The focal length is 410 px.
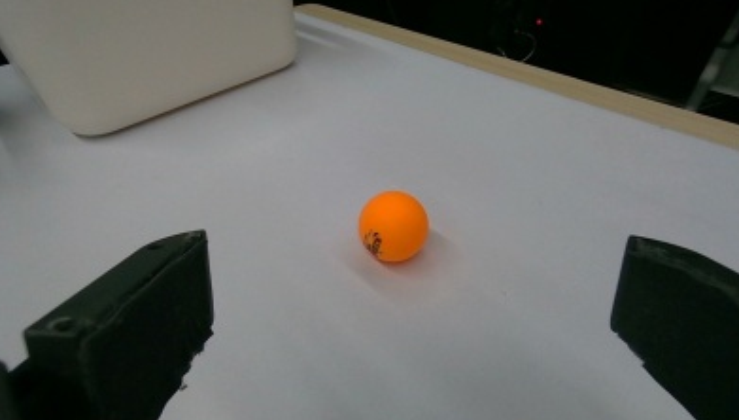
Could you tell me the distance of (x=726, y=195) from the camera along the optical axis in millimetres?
261

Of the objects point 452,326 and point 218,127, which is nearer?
point 452,326

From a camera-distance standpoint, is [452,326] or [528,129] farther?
[528,129]

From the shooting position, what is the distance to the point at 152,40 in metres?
0.340

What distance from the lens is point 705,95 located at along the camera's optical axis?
125.6 centimetres

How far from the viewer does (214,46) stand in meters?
0.380

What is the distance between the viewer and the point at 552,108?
0.360 m

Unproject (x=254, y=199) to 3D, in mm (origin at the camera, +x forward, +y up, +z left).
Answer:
(285, 7, 80)

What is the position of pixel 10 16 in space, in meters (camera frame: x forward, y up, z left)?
(0.279, 0.131, 0.243)

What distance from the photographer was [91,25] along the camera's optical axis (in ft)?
1.005

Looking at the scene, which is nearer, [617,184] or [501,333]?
[501,333]

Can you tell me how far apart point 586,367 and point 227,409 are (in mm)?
160

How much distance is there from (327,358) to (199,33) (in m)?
0.313

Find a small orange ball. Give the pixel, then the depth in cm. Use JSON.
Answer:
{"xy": [394, 226], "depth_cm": 21.9}

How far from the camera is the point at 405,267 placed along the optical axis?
0.232m

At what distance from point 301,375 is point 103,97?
292mm

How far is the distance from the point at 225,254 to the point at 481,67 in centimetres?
36.6

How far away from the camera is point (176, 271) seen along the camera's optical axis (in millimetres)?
74
